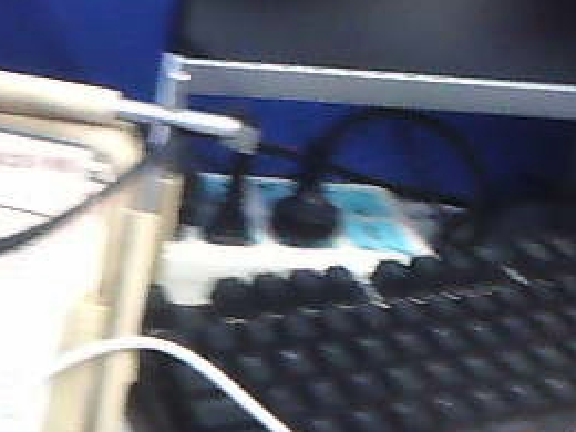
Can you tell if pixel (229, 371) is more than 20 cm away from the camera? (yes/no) Yes
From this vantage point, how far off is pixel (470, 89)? About 46.8 cm
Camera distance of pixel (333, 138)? About 52.6 cm
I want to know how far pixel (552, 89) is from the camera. About 47.9 cm
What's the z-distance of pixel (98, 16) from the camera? About 56.2 cm
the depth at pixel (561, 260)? About 54.1 cm
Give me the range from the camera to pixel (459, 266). About 51.4 cm
